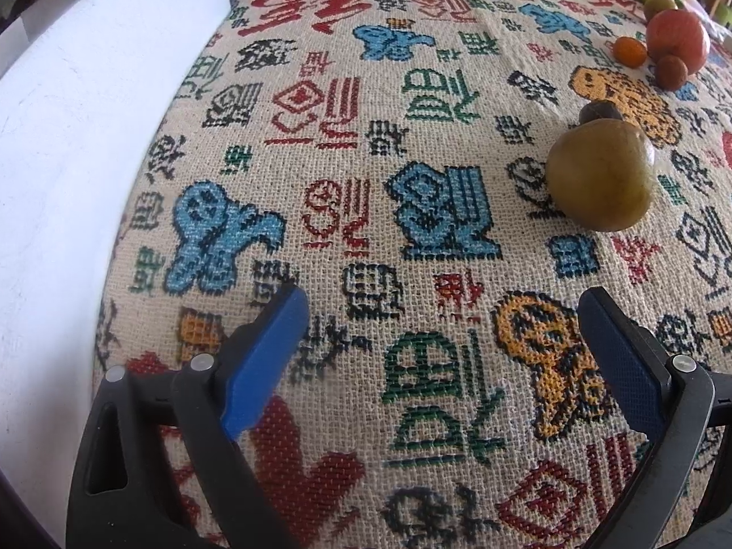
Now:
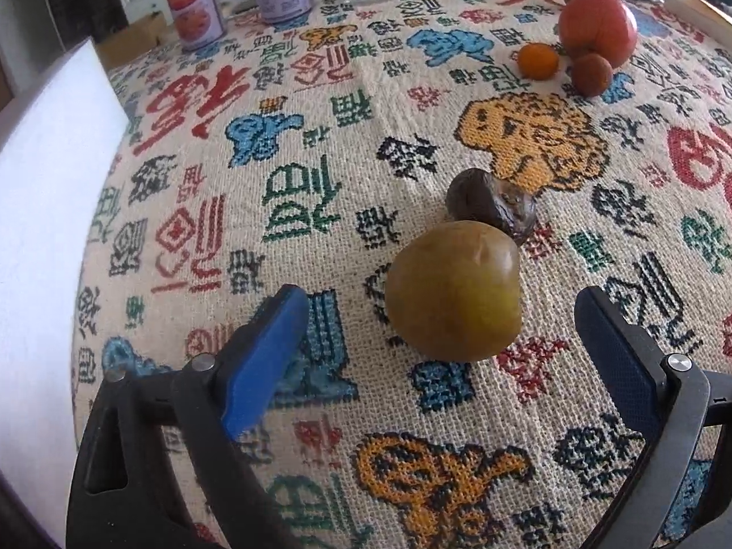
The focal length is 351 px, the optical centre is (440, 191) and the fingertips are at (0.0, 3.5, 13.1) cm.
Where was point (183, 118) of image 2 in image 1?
[299, 16]
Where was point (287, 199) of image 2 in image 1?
[427, 93]
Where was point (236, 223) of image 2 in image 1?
[374, 100]
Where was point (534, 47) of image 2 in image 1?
[630, 39]
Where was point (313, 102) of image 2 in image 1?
[442, 30]
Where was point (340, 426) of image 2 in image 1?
[483, 281]
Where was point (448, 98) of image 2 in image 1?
[560, 59]
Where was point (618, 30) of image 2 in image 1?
[696, 45]
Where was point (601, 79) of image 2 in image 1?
[679, 78]
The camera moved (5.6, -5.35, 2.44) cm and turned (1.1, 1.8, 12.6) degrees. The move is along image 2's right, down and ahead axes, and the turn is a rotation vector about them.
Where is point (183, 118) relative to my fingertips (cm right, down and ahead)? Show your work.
In image 1: (299, 16)
Lens distortion: too large to triangulate
Estimated depth ≈ 22.9 cm
Right of the camera ≈ -21.4 cm
Down from the camera ≈ -6.1 cm
Offset = (right, down, depth) − fingertips = (-21.4, -6.1, 22.9) − (0.0, 3.5, 13.1) = (-21.4, -9.6, 9.8) cm
Would the fingertips close on that exact spot? no
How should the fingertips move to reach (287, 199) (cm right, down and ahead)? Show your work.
In image 1: (427, 93)
Lens distortion: too large to triangulate
Estimated depth ≈ 17.4 cm
Right of the camera ≈ -8.2 cm
Down from the camera ≈ 0.4 cm
Offset = (right, down, depth) − fingertips = (-8.2, 0.4, 17.4) − (0.0, 3.5, 13.1) = (-8.2, -3.1, 4.3) cm
Would the fingertips close on that exact spot? no
